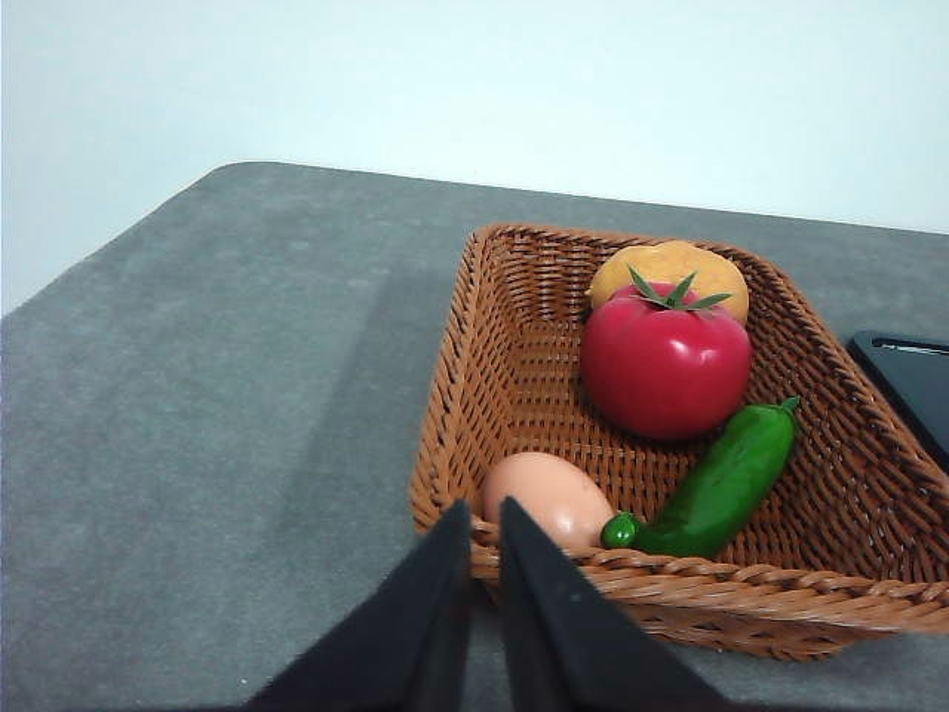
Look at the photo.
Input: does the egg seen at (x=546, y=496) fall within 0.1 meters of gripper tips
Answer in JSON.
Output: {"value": false}
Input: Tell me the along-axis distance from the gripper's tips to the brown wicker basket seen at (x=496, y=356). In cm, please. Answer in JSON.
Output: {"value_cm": 22.3}
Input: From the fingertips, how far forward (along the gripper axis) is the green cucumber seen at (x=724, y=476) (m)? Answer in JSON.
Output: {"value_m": 0.142}
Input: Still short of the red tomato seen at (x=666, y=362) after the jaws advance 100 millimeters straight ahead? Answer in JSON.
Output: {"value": true}
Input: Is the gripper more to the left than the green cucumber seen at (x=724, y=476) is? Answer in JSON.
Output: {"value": true}
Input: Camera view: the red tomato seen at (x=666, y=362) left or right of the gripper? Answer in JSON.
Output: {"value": "right"}
